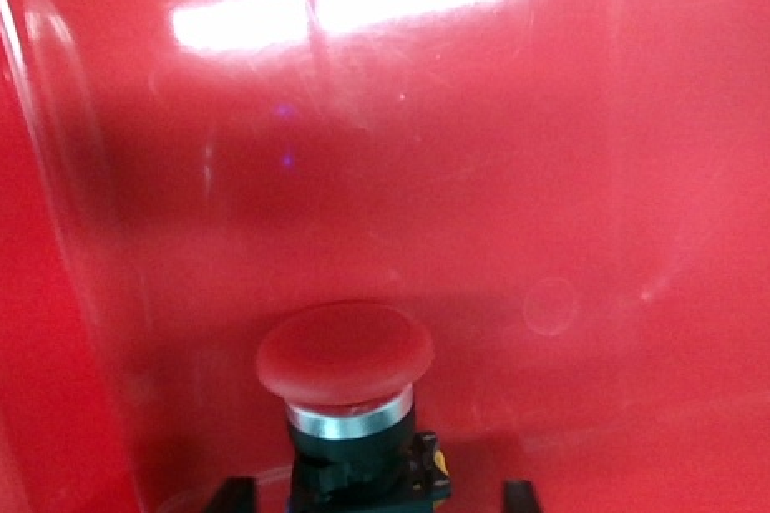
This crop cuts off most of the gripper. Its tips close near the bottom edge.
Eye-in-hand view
In the wrist camera image, the vertical offset of the red button at (364, 478) from the gripper's pointing line is 2 cm up.
Aligning the claw with the red-capped button at (354, 427) in the gripper's frame takes 0 cm left and 3 cm up.
Relative to the camera, the red-capped button at (354, 427) sits at a depth of 13 cm.
